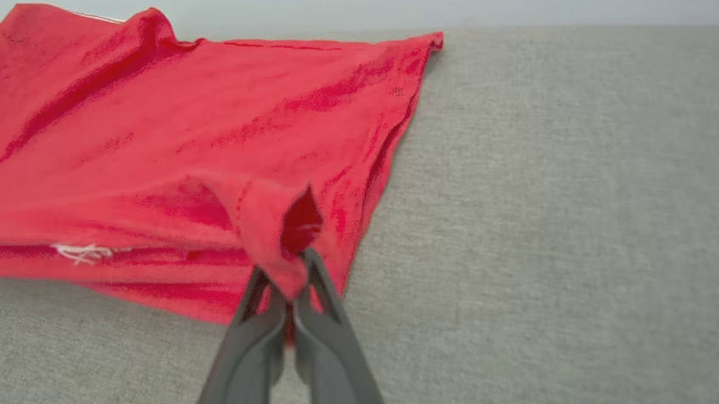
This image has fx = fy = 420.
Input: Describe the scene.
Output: A two-fingered grey gripper is pinching a raised fold of a red cloth. The cloth lies folded on a grey surface, with some loose white threads showing near its lower left. The right side of the surface is empty.
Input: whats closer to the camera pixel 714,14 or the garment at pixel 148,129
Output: The garment at pixel 148,129.
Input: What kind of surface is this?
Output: It is a flat grey surface with a woven, fabric-like texture.
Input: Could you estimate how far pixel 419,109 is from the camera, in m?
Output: Approx. 0.270 meters.
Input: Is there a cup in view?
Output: No, there's no cup.
